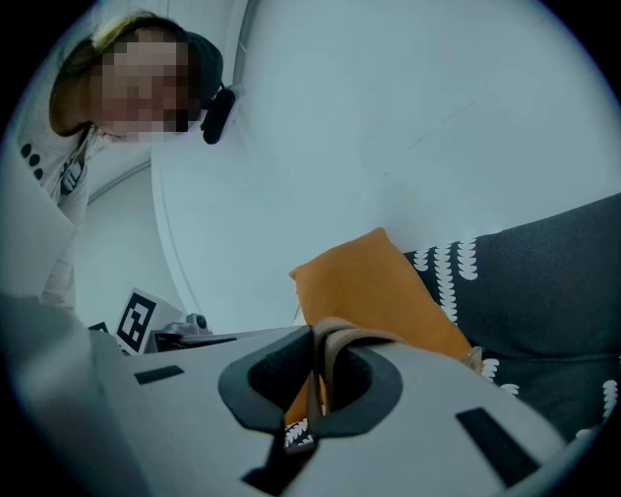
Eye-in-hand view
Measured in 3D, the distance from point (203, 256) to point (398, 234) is 137 centimetres.
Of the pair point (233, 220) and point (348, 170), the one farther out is point (233, 220).
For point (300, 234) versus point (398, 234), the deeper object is point (300, 234).
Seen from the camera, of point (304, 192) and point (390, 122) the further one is point (304, 192).
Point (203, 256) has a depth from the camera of 110 centimetres.
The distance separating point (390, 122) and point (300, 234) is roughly 87 centimetres.
